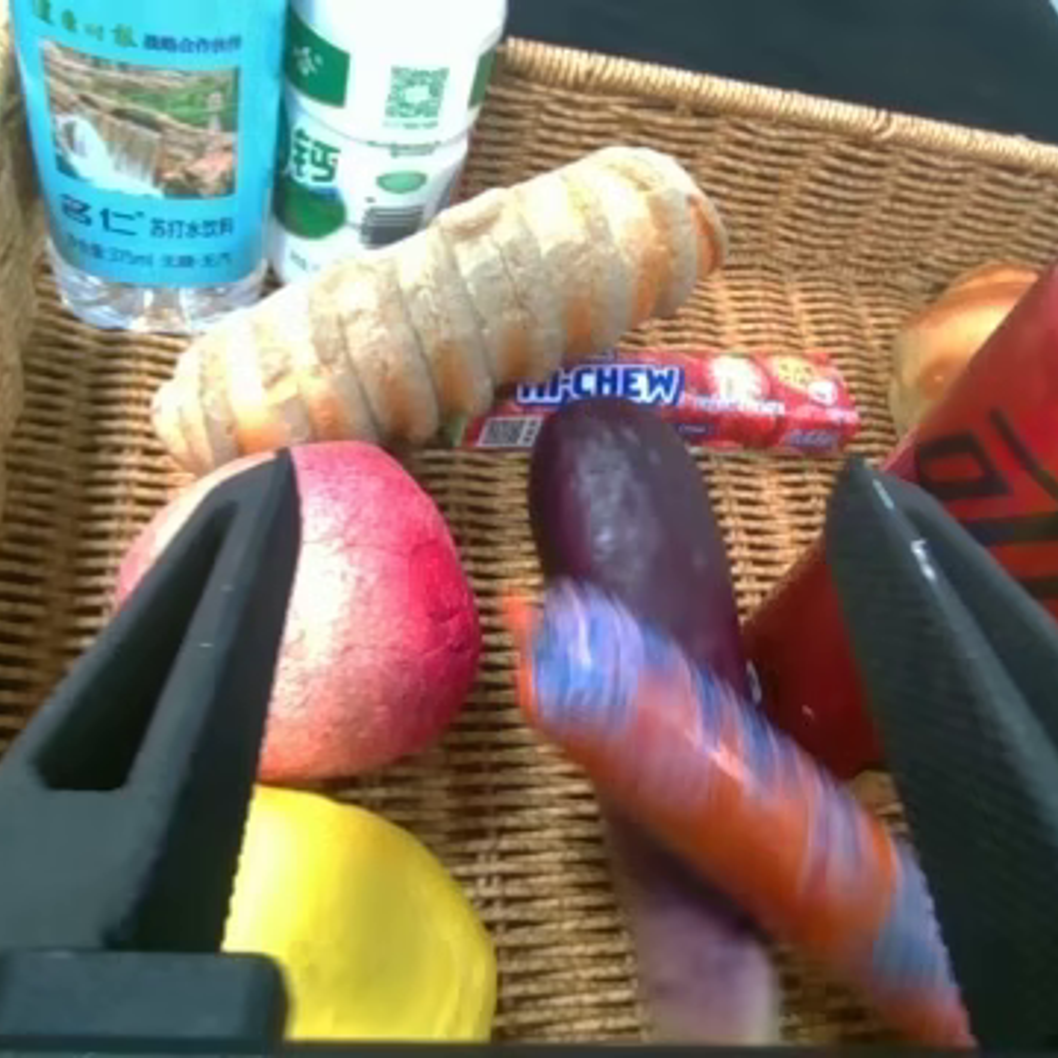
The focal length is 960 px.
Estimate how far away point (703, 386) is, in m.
0.283
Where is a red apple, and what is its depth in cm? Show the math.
Location: (336, 603)
Edges: (362, 770), (395, 463)
Size in pixels = sqrt((395 - 362)^2 + (770 - 463)^2) = 309 px
True size ≈ 6.0 cm
Distance = focal length * true size / size in pixels = 960 * 6.0 / 309 = 18.6 cm
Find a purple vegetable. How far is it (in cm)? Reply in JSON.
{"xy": [630, 486], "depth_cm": 22.8}
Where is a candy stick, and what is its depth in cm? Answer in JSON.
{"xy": [689, 383], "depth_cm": 28.2}
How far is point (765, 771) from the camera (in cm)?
18.2
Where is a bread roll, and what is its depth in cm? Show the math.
Location: (439, 295)
Edges: (170, 454), (704, 195)
Size in pixels = sqrt((704 - 170)^2 + (454 - 195)^2) = 593 px
True size ≈ 14.0 cm
Distance = focal length * true size / size in pixels = 960 * 14.0 / 593 = 22.7 cm
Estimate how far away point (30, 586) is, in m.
0.228
